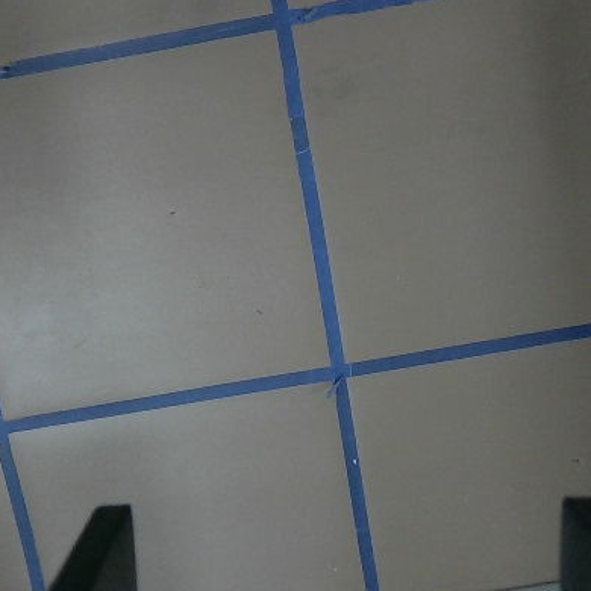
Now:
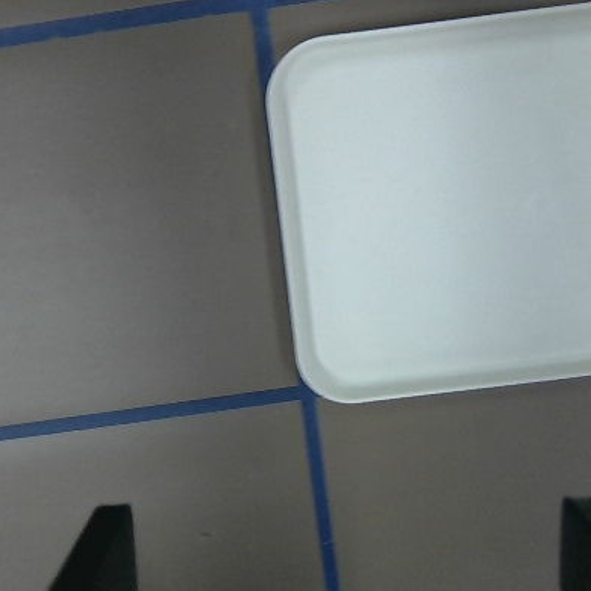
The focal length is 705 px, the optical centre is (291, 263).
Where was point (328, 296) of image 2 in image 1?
out of view
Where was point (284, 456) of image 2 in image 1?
out of view
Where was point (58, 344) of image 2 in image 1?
[450, 275]
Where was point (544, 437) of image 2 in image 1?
out of view
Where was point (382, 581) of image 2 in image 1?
out of view
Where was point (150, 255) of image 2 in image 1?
[542, 187]
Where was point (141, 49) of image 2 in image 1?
out of view
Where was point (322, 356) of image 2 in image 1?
out of view
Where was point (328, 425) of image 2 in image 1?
out of view
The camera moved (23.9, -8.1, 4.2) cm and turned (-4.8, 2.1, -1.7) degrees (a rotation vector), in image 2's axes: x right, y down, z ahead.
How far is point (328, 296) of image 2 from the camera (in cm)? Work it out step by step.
Match in image 1: out of view, so can't triangulate
Estimated depth ≈ 43.9 cm
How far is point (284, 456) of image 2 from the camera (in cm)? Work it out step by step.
Match in image 1: out of view, so can't triangulate
Estimated depth ≈ 47.0 cm
